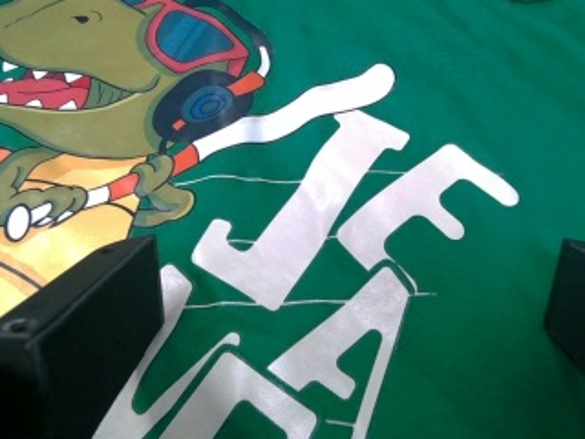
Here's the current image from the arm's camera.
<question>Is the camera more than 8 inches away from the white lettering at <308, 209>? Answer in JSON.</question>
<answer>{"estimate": false}</answer>
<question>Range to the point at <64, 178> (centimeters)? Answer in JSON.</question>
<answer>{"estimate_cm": 11.7}</answer>
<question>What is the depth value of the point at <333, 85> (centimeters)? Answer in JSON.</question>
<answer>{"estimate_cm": 12.9}</answer>
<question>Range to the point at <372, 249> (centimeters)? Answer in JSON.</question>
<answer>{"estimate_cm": 10.2}</answer>
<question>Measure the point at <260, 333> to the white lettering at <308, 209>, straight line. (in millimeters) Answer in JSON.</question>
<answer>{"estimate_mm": 35}</answer>
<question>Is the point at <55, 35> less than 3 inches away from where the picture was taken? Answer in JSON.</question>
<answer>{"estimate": false}</answer>
